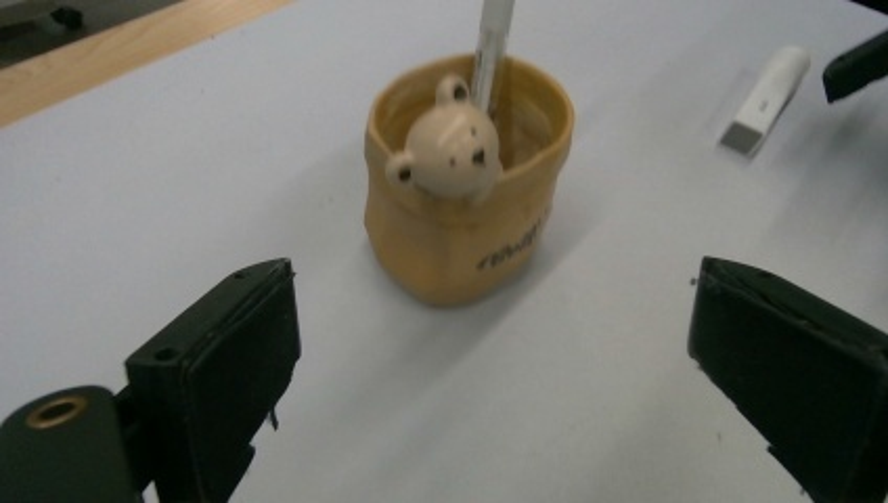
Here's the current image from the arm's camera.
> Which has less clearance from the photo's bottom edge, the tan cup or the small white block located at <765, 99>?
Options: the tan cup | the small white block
the tan cup
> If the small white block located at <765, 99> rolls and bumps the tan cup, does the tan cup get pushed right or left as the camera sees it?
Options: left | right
left
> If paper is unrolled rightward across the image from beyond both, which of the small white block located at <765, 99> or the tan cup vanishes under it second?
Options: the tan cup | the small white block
the small white block
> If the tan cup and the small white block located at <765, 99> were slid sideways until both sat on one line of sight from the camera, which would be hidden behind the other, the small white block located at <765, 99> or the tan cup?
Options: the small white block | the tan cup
the small white block
